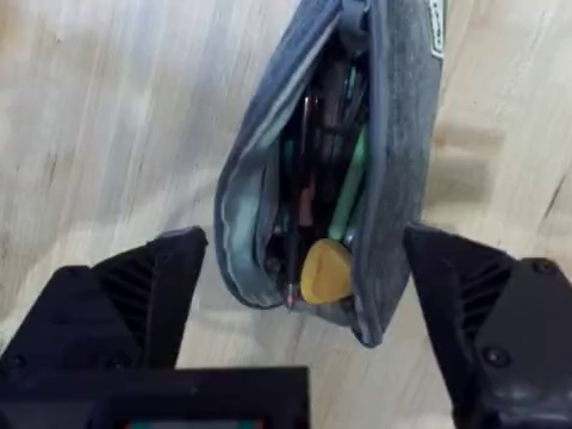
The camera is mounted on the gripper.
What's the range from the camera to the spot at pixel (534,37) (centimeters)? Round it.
26

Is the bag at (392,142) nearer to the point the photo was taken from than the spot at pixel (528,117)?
Yes.

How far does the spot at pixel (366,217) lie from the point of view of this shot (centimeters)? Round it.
21

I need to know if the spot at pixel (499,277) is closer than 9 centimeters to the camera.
No.

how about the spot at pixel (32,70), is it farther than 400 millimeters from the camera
No.

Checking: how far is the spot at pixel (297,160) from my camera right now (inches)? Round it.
10

